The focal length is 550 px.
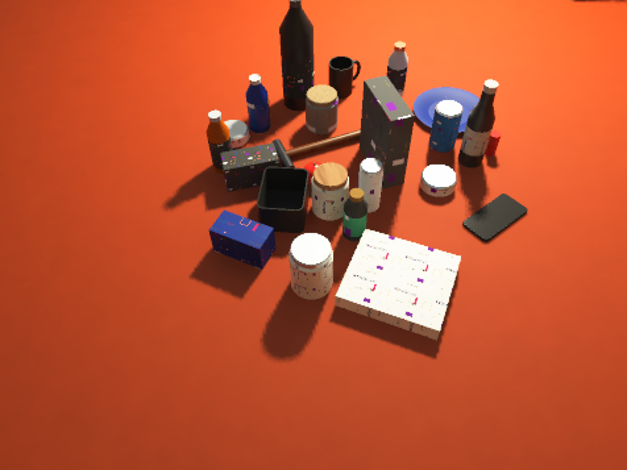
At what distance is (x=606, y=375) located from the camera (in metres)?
1.060

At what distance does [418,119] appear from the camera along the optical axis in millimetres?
1526

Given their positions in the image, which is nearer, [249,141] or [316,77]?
[249,141]

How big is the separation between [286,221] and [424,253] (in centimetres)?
31.0

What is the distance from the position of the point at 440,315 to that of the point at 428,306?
29 mm

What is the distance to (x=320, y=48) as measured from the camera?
1.754m

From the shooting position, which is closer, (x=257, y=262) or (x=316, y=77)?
(x=257, y=262)

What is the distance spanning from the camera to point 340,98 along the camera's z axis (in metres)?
1.586

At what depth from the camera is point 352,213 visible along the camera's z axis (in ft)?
3.906

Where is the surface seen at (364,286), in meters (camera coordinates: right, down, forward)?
(0.103, 0.104, 1.142)

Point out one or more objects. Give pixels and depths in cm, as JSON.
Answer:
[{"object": "hammer", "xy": [312, 146], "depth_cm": 142.8}, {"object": "bottle", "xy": [354, 215], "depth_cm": 119.1}, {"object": "box", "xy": [386, 129], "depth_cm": 123.3}]

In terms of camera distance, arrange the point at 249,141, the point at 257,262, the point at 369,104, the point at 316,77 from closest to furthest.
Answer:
the point at 257,262
the point at 369,104
the point at 249,141
the point at 316,77

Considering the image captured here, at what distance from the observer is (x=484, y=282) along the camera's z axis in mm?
1190

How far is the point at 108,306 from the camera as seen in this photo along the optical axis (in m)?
1.157

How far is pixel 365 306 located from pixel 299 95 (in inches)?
26.68

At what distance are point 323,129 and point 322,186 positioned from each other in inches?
12.12

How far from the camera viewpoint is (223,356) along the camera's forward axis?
1.085 metres

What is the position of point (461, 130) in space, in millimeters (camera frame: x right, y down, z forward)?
(388, -274, 1468)
